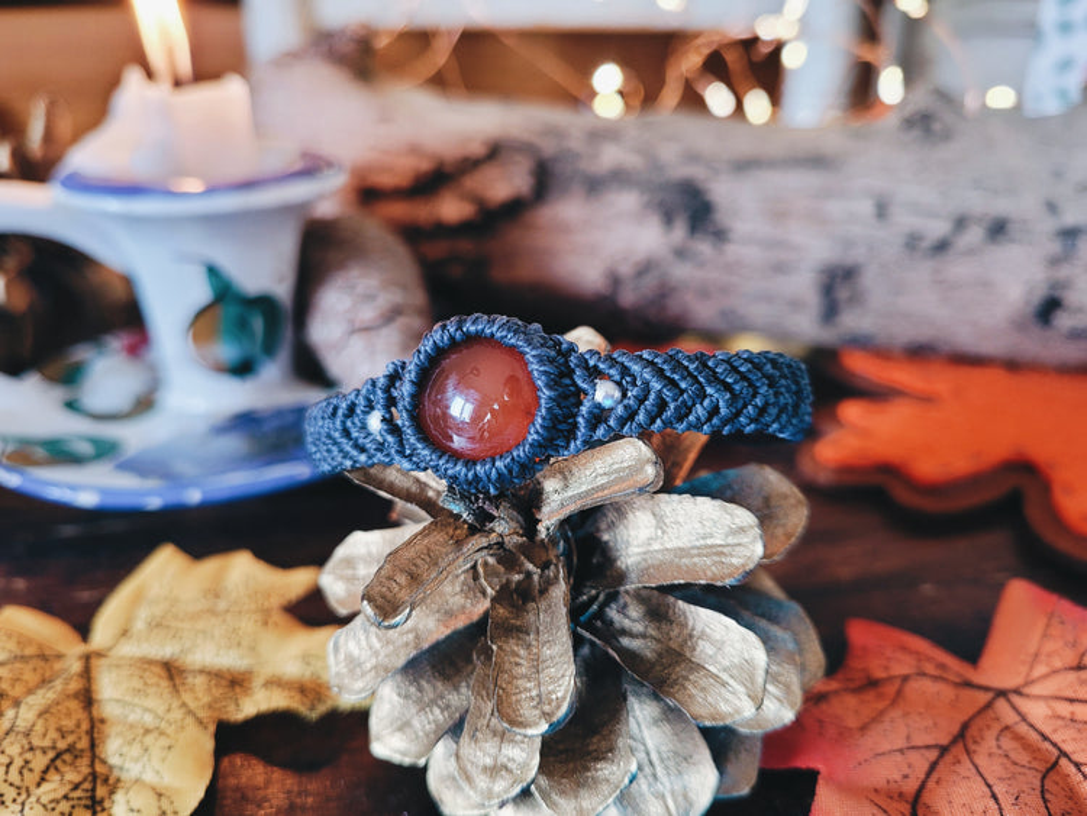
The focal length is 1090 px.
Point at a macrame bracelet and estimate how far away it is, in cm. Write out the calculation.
Location: (563, 402)
Opposite edges: (306, 423), (806, 384)
Apparent size = sqrt((806 - 306)^2 + (423 - 384)^2) = 502 px
Actual size: about 6.3 cm
Depth = focal length * actual size / apparent size = 1090 * 6.3 / 502 = 13.7 cm
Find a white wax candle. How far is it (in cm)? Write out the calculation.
Location: (171, 134)
Opposite edges: (68, 151), (252, 126)
Apparent size = sqrt((252 - 68)^2 + (151 - 126)^2) = 186 px
Actual size: about 3.8 cm
Depth = focal length * actual size / apparent size = 1090 * 3.8 / 186 = 22.3 cm
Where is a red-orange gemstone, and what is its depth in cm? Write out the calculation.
Location: (479, 400)
Opposite edges: (444, 450), (513, 350)
Apparent size = sqrt((513 - 444)^2 + (450 - 350)^2) = 121 px
Actual size: about 1.5 cm
Depth = focal length * actual size / apparent size = 1090 * 1.5 / 121 = 13.5 cm
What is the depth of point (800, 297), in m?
0.260
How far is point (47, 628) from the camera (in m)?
0.174
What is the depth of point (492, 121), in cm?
27.9
